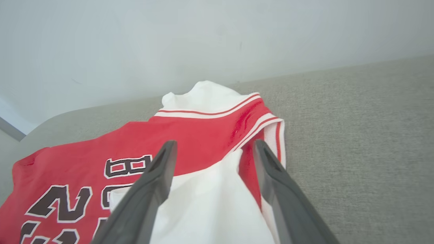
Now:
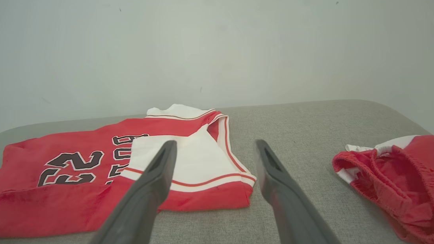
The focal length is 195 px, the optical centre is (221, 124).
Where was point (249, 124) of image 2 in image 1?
[328, 132]
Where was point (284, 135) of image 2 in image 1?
[415, 174]
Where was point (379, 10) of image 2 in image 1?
out of view
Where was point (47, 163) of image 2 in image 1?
[28, 211]
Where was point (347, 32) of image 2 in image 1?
out of view
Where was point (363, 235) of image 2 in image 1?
out of view
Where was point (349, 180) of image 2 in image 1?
out of view
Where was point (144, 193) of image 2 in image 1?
on the gripper
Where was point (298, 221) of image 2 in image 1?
on the gripper
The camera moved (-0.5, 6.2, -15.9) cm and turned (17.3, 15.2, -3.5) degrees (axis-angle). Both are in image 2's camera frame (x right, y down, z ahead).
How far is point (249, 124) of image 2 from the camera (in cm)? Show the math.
In image 1: (328, 132)
Lens distortion: small
With the camera's turn undone = (328, 132) rotated by (-17.3, -15.2, 3.5) degrees = (270, 195)
Disparity in y = 195 - 124 = 71 px
Pixels from centre = 195 - 124 = 71 px
Depth = (focal length × move down - pixels from centre × move ahead) / disparity = (195 × 6.2 - 71 × (-15.9)) / 71 = (1209 - (-1128.9)) / 71 = 2337.9 / 71 = 32.9 cm
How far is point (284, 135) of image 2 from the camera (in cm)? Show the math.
In image 1: (415, 174)
Lens distortion: too large to triangulate
Depth by eye ≈ 29.5 cm
